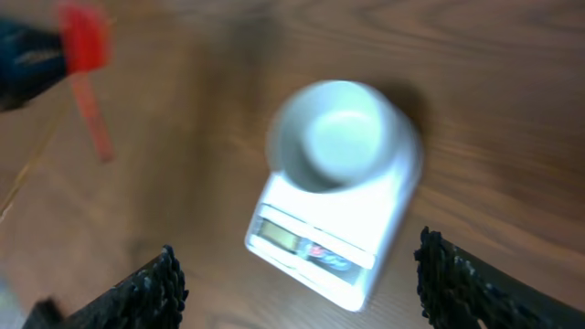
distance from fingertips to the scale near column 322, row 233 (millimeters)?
236 millimetres

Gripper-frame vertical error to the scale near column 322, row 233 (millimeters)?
134 millimetres down

